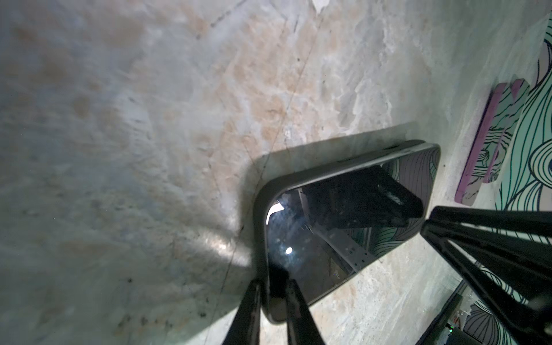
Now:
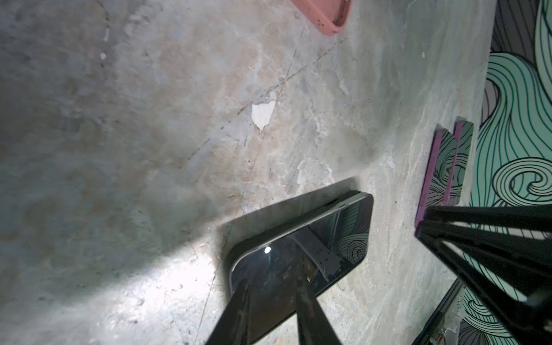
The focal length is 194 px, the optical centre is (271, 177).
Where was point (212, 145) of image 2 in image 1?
[248, 12]
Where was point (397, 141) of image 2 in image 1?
[458, 87]
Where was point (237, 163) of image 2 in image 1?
[282, 58]
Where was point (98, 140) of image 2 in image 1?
out of view
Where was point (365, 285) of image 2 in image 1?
[402, 260]
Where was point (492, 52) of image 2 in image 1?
out of view
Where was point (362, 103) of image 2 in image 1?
[436, 18]
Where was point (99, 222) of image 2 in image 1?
[57, 101]
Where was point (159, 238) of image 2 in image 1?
[165, 153]
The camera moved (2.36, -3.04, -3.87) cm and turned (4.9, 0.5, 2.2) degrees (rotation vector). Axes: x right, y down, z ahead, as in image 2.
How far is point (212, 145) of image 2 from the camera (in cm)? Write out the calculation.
Match in image 1: (248, 12)
Lens distortion: small, but non-square pixels can throw off triangulation
Depth ~ 11.1 cm
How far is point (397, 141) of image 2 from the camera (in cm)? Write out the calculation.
Match in image 1: (458, 87)
Lens distortion: small
Corrected for the turn = (458, 87) rotated by (-4.9, -0.5, -2.2) degrees = (445, 100)
Shift in x = 445 - 397 = 48 px
Pixels from centre = 445 - 271 = 174 px
Depth = (focal length * move right - pixels from centre * move ahead) / shift = (194 * 2.36 - 174 * (-3.87)) / 48 = (457.84 - (-673.38)) / 48 = 1131.22 / 48 = 23.6 cm
